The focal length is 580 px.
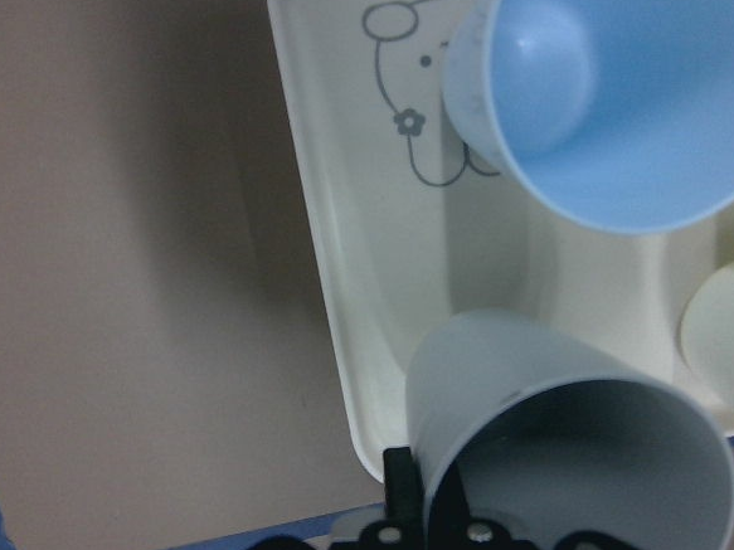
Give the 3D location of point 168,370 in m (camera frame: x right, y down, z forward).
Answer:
(-0.070, 0.034, 0.206)

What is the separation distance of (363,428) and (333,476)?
26mm

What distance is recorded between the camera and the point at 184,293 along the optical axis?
0.658 ft

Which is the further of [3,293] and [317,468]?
[317,468]

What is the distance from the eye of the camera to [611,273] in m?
0.210

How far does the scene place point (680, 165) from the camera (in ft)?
0.463

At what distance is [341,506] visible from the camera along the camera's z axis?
8.94 inches

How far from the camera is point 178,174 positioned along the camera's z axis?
0.624ft

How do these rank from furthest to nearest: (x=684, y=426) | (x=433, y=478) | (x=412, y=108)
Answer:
(x=412, y=108) → (x=684, y=426) → (x=433, y=478)

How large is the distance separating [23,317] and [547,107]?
188mm

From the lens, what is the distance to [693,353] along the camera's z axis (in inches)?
8.28

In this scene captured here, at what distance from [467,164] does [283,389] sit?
0.103 meters

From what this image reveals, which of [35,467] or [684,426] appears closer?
[684,426]

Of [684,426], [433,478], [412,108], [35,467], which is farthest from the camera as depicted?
[35,467]

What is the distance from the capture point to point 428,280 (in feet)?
0.670

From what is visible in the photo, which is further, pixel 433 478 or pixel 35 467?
pixel 35 467

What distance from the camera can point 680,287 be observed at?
0.698 feet

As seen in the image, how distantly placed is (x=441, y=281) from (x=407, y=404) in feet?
0.145

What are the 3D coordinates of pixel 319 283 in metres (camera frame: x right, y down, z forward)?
(-0.017, 0.003, 0.203)

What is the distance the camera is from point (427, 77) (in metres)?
0.186

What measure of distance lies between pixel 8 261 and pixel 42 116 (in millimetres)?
49

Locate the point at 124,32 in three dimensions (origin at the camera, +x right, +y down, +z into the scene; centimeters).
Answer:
(-7.4, -7.4, 17.7)

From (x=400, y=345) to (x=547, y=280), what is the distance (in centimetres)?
5.7
